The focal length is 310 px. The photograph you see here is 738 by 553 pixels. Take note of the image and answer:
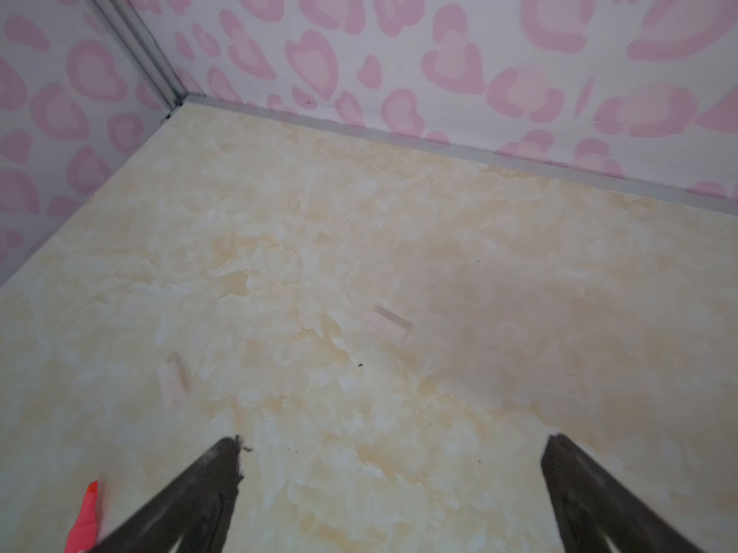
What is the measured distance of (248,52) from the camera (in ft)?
1.386

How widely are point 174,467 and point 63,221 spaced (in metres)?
0.429

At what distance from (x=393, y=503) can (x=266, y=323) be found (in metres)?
0.176

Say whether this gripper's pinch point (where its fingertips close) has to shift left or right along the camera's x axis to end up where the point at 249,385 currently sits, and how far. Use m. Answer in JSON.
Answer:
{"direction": "left", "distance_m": 0.107}

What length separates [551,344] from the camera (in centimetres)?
24.0

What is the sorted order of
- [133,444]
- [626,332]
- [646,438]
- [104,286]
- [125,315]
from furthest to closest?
[104,286], [125,315], [133,444], [626,332], [646,438]

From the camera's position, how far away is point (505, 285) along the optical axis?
270mm

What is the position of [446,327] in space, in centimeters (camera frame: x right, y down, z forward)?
(6.8, 4.2, 26.3)

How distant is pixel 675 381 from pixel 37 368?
55.3 cm

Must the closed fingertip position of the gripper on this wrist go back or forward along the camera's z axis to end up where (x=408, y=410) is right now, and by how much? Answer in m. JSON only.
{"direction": "forward", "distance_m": 0.145}

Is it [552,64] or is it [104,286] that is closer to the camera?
[552,64]

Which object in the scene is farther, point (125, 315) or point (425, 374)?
point (125, 315)

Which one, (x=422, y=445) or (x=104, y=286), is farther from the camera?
(x=104, y=286)

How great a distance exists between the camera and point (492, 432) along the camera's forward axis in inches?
8.70

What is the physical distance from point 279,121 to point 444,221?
281 millimetres

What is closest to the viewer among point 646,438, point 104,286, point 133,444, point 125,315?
point 646,438

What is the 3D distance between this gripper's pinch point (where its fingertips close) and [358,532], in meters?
0.161

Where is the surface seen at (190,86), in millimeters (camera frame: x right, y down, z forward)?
(-289, -290, 529)

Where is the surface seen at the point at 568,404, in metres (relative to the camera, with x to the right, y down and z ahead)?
(0.149, 0.089, 0.219)

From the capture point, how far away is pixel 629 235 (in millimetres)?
271

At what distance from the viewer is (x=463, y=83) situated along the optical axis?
324 millimetres

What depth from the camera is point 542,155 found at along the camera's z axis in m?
0.340

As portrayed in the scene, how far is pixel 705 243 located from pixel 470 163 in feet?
0.739

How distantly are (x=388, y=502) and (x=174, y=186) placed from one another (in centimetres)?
41.3

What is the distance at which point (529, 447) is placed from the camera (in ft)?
0.696

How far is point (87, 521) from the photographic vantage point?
23.7 cm

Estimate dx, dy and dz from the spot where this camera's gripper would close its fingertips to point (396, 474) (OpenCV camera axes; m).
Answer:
(0.015, 0.082, 0.127)
